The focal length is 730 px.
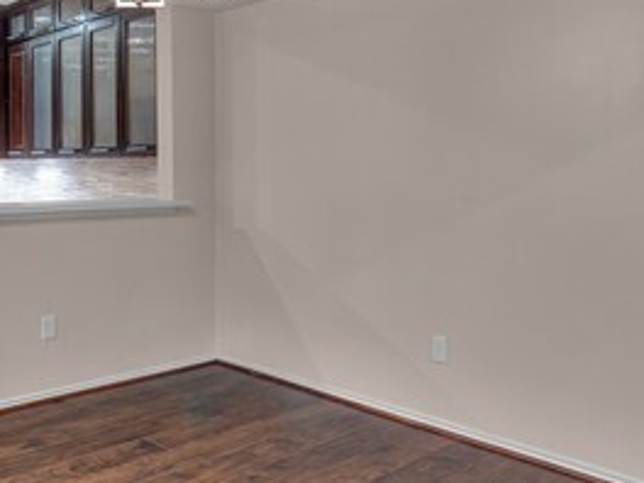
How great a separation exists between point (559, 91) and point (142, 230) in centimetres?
239

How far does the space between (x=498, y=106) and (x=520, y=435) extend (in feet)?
4.86

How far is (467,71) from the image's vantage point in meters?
3.56

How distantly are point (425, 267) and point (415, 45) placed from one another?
110cm

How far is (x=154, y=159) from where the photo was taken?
5032 millimetres

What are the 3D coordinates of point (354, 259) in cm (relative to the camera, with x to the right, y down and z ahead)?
(15, 8, 408)

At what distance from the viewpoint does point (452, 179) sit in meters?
3.66

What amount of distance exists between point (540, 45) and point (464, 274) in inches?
43.4

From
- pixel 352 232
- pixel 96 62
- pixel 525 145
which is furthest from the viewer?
pixel 96 62

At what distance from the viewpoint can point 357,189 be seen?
401 centimetres

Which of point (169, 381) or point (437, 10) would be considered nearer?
point (437, 10)

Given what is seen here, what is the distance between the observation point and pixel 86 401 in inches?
156

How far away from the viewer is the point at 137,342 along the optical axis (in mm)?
4375

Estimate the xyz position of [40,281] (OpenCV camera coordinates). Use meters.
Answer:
(-1.54, 0.22, 3.83)

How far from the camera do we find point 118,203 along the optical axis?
13.7 ft

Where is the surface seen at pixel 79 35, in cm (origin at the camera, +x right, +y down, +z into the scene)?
(-178, -151, 504)

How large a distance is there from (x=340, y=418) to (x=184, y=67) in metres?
2.26

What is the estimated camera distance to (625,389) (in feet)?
10.8

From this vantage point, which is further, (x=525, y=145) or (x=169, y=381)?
(x=169, y=381)

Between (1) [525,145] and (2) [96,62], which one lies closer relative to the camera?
(1) [525,145]

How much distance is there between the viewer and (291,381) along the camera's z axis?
4.44 meters

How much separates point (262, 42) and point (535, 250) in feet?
6.55

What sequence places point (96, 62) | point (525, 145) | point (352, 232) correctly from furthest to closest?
point (96, 62) → point (352, 232) → point (525, 145)
